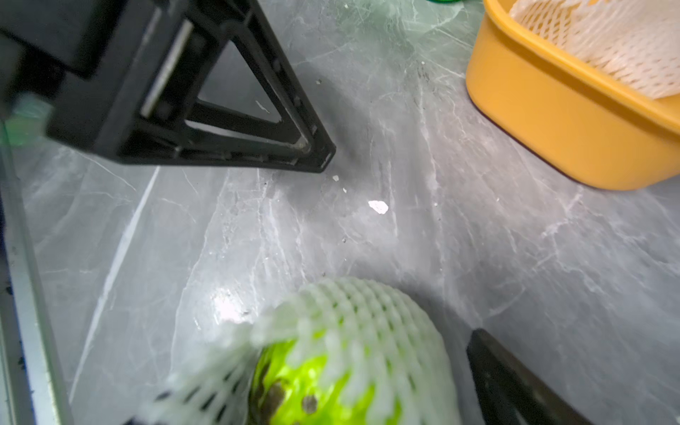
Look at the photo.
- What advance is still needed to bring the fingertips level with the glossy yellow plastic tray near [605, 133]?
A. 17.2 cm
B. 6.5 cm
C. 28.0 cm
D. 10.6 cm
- B
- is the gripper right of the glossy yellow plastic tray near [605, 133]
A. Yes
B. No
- B
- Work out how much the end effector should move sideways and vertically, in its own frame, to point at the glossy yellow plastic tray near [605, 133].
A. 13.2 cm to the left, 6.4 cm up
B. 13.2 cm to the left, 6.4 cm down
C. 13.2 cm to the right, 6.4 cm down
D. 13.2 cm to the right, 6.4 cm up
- D
